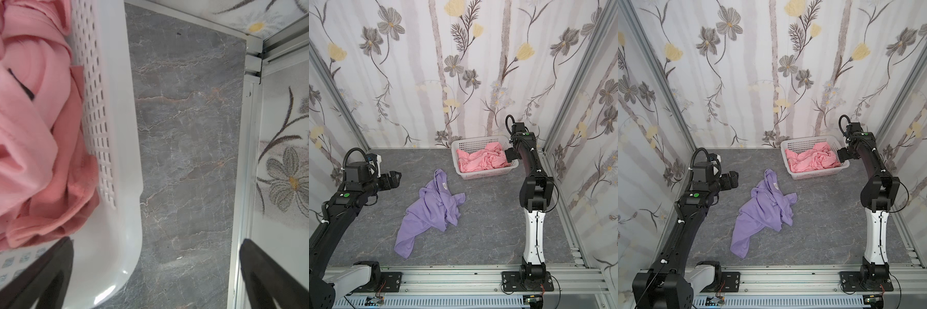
sideways and up-down fingertip shift to the white perforated basket at pixel 117,134 (metres; use signs: + is left and up): [0.023, 0.048]
fingertip plane to the white perforated basket at pixel 117,134 (metres): 0.038
